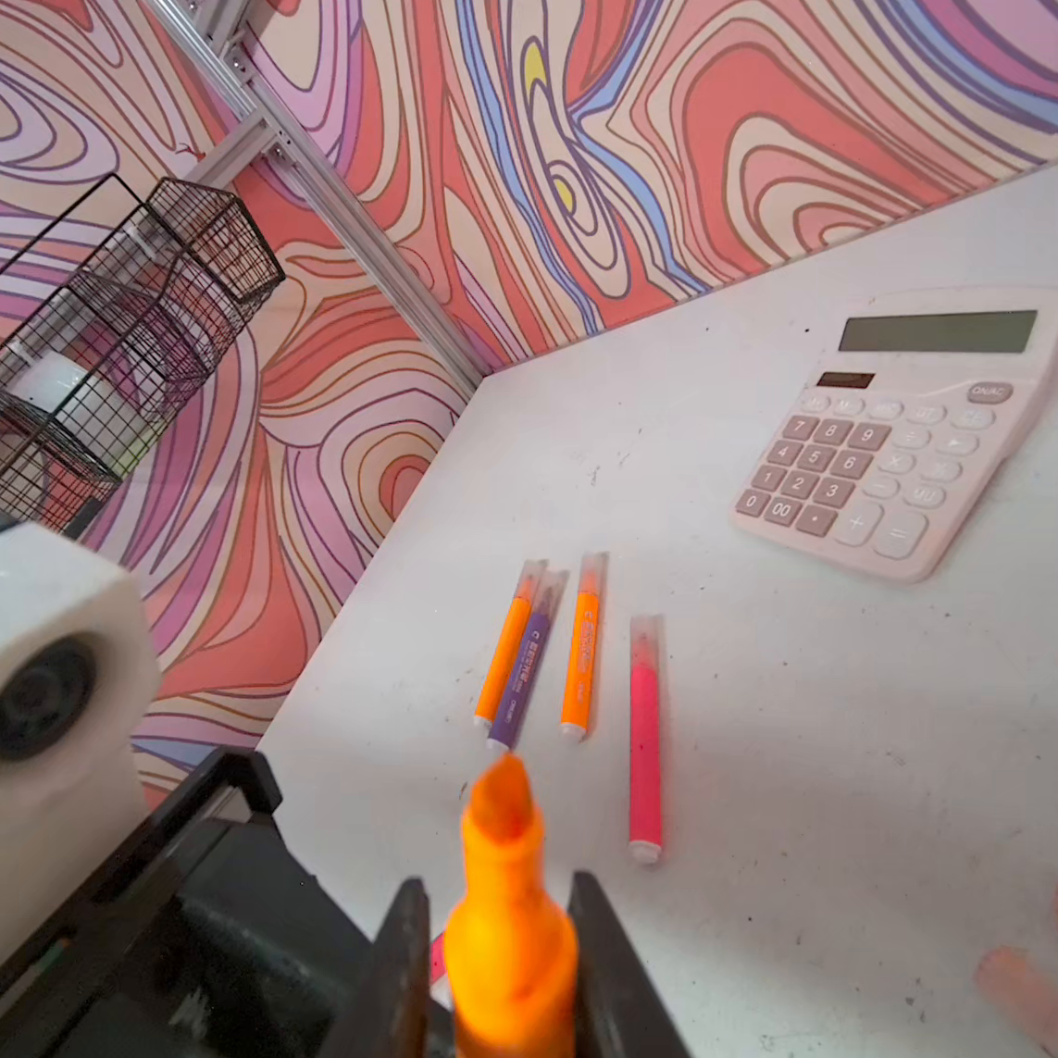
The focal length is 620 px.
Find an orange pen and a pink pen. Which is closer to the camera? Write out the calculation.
Orange pen: at (537, 565), depth ~ 49.4 cm
Pink pen: at (648, 627), depth ~ 37.5 cm
Depths: 37.5 < 49.4
Closer to the camera: pink pen
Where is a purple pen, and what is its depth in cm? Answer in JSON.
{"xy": [506, 723], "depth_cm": 40.6}
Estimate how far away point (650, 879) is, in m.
0.293
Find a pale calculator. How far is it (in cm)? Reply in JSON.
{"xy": [907, 418], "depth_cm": 32.0}
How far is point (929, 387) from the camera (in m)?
0.320
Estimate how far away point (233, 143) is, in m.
0.676
